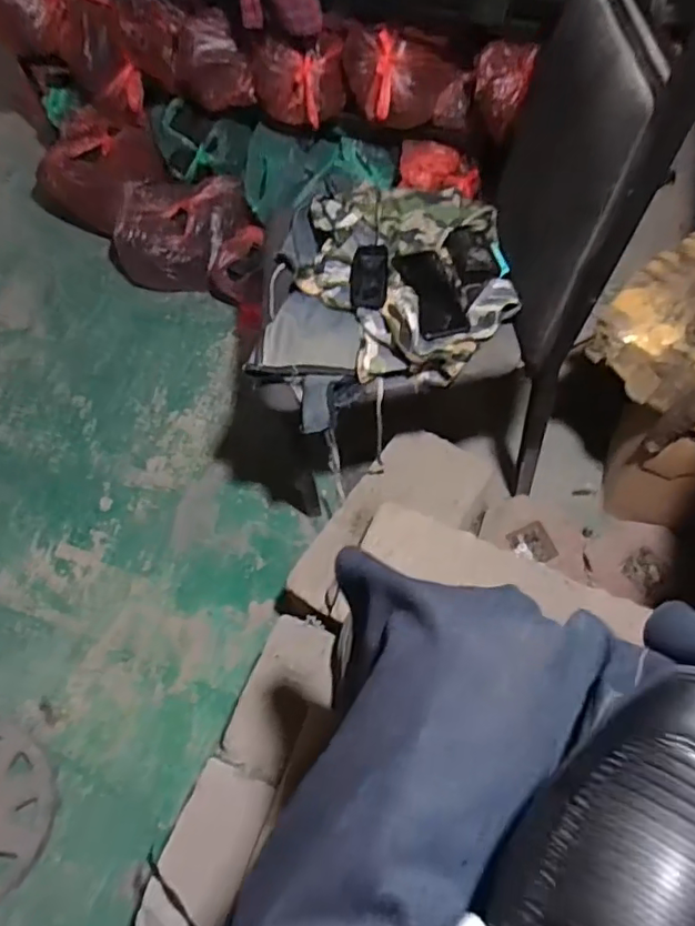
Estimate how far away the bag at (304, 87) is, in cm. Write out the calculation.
Endpoints: (318, 40), (318, 129)
Real size: about 19.6 cm
Size in the image = 129 - 40 = 89 px
Focal length: about 630 px
Depth = focal length * real size / size in the image = 630 * 19.6 / 89 = 138.7 cm
